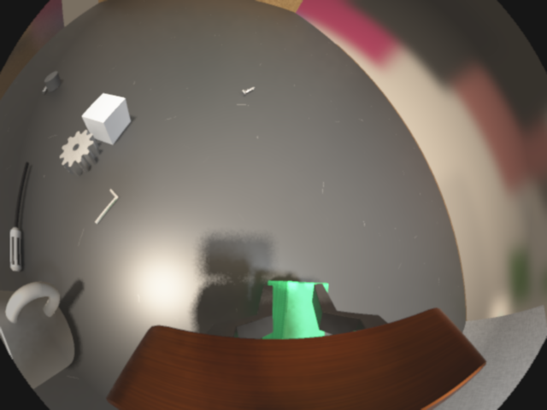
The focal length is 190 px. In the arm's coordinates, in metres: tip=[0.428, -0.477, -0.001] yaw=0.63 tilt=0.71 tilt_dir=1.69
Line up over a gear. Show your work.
Gear: at (82, 155)
Where the gripper would land, going straight down: (257, 288)
Offset right in the picture ≈ -0.180 m
Offset up in the picture ≈ 0.091 m
Picture right, in the arm's axes = (cos(yaw), sin(yaw)) = (cos(0.63), sin(0.63)) = (0.808, 0.589)
Picture up, in the arm's axes = (-sin(yaw), cos(yaw)) = (-0.589, 0.808)
Move = offset right · picture right + offset up · picture up = -0.180 · (0.808, 0.589) + 0.091 · (-0.589, 0.808) = (-0.199, -0.032) m
Goal = tip + move = (0.428, -0.477) + (-0.199, -0.032) = (0.229, -0.509) m
Length of the move = √((-0.199)² + (-0.032)²) = 0.202 m
Lined up to begin with (within 0.02 m)? 0.202 ≥ 0.02, so no
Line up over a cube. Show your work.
Cube: at (107, 118)
Where the gripper would land, going straight down: (257, 288)
Offset right in the picture ≈ -0.160 m
Offset up in the picture ≈ 0.124 m
Picture right, in the arm's axes = (cos(yaw), sin(yaw)) = (cos(0.63), sin(0.63)) = (0.808, 0.589)
Picture up, in the arm's axes = (-sin(yaw), cos(yaw)) = (-0.589, 0.808)
Move = offset right · picture right + offset up · picture up = -0.160 · (0.808, 0.589) + 0.124 · (-0.589, 0.808) = (-0.202, 0.006) m
Goal = tip + move = (0.428, -0.477) + (-0.202, 0.006) = (0.226, -0.471) m
Length of the move = √((-0.202)² + 0.006²) = 0.202 m
Lined up to begin with (within 0.02 m)? 0.202 ≥ 0.02, so no
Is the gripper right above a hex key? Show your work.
Hex key: at (108, 207)
Where the gripper would land, going straight down: (257, 288)
Offset right in the picture ≈ -0.138 m
Offset up in the picture ≈ 0.054 m
Picture right, in the arm's axes = (cos(yaw), sin(yaw)) = (cos(0.63), sin(0.63)) = (0.808, 0.589)
Picture up, in the arm's axes = (-sin(yaw), cos(yaw)) = (-0.589, 0.808)
Move = offset right · picture right + offset up · picture up = -0.138 · (0.808, 0.589) + 0.054 · (-0.589, 0.808) = (-0.143, -0.038) m
Goal = tip + move = (0.428, -0.477) + (-0.143, -0.038) = (0.285, -0.515) m
Length of the move = √((-0.143)² + (-0.038)²) = 0.148 m
Lined up (within 0.02 m)? 0.148 ≥ 0.02, so no
